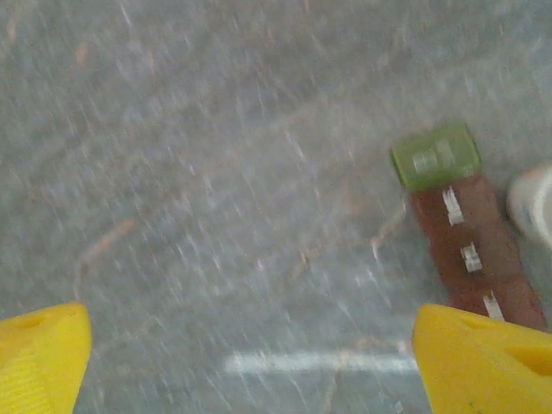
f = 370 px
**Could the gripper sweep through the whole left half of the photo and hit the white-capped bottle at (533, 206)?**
no

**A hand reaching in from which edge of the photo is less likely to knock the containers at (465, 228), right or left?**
left

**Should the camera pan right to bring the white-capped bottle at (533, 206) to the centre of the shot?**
yes

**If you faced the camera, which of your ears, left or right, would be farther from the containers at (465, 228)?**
right

